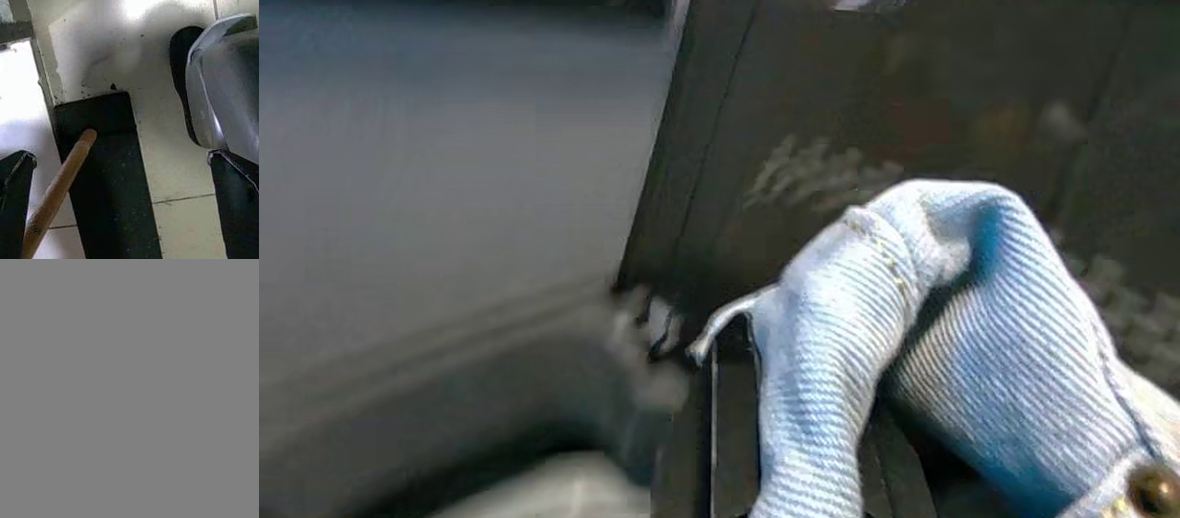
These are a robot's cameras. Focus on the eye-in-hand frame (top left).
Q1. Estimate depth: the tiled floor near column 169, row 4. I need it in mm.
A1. 588mm from the camera.

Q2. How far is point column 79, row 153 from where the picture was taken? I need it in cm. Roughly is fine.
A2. I'd say 57cm.

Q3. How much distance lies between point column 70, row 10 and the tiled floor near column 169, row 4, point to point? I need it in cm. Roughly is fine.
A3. About 16cm.

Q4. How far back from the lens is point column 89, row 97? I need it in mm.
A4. I'd say 637mm.

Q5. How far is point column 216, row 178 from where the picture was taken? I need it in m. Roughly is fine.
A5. The camera is 0.11m from point column 216, row 178.

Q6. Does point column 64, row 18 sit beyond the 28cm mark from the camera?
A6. yes

